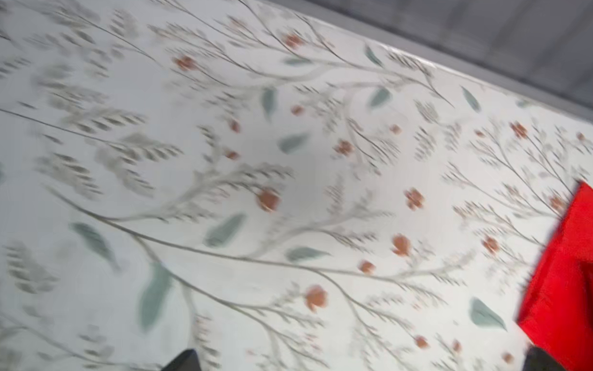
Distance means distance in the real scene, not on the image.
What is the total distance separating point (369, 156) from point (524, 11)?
211 mm

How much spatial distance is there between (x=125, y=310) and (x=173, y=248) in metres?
0.040

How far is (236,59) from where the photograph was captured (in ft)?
0.948

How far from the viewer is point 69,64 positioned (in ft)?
0.897

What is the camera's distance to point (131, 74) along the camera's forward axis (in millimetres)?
275

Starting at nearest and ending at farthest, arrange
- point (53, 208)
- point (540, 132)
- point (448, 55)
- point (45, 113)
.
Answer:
point (53, 208) < point (45, 113) < point (540, 132) < point (448, 55)

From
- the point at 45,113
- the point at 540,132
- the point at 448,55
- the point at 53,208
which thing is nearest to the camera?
the point at 53,208

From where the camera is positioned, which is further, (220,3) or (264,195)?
(220,3)

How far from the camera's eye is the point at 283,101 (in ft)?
0.911

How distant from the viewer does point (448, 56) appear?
334 millimetres

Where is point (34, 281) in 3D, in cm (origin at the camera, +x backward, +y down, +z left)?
(-22.0, 5.1, 14.5)

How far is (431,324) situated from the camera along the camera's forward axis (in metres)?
0.220

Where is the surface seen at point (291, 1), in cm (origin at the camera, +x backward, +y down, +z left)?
(-33.8, -17.7, 0.2)

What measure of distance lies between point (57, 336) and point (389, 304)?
196mm

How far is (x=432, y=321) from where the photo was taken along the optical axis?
8.70 inches

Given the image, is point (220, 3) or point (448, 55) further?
point (448, 55)

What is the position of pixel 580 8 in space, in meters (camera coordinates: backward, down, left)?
(-0.256, -0.157, -0.267)

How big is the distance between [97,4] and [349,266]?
0.918ft

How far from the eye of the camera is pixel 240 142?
0.857ft

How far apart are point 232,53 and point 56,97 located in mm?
124

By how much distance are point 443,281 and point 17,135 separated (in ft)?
1.005

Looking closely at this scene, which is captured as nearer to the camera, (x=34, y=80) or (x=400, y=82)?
(x=34, y=80)

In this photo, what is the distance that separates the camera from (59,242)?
0.228m
